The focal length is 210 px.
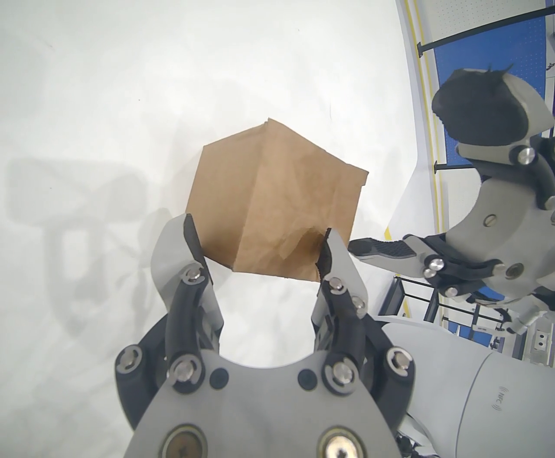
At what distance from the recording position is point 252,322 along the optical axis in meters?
0.228

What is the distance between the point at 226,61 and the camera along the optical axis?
16.6cm

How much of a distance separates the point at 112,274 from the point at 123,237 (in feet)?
0.087

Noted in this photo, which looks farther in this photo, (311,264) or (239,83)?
(239,83)

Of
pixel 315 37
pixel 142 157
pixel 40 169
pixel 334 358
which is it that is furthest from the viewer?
pixel 315 37

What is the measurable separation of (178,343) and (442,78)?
10.942 feet

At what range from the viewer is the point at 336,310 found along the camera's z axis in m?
0.080

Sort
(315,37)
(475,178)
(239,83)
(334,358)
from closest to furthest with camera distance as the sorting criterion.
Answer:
(334,358)
(239,83)
(315,37)
(475,178)

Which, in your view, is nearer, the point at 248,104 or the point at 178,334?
the point at 178,334

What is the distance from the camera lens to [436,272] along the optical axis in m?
0.125

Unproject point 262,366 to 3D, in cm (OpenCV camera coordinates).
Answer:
(-0.4, 16.4, 25.1)

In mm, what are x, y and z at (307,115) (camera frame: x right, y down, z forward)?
(50, -138, 240)

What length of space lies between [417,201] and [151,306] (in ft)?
10.428

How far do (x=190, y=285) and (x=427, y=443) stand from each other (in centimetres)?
55.9

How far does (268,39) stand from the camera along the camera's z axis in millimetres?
189

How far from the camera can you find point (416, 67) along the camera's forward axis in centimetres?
208.0

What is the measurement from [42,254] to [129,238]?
0.046 metres

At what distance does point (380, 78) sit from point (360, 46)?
0.263 ft

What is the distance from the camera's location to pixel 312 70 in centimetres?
23.5

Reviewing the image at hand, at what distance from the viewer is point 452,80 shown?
9.3 cm

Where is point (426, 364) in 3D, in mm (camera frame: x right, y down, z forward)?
(312, 257, 380)

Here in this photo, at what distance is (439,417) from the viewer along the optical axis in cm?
31.9

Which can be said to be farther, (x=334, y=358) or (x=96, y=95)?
(x=96, y=95)
